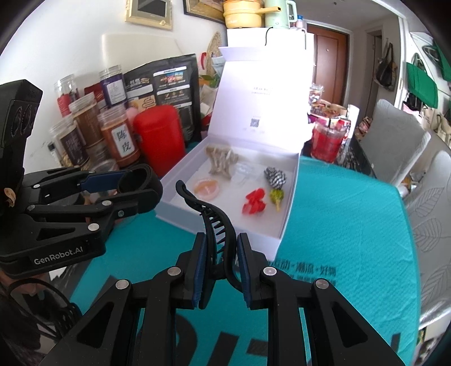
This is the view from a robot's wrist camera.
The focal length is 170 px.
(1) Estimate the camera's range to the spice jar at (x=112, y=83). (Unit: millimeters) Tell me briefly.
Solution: The depth is 270mm.
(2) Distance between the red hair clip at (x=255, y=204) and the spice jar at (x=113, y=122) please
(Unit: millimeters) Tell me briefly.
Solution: The distance is about 291mm.
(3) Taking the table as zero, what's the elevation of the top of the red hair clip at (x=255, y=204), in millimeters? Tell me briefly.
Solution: Its top is 40mm up.
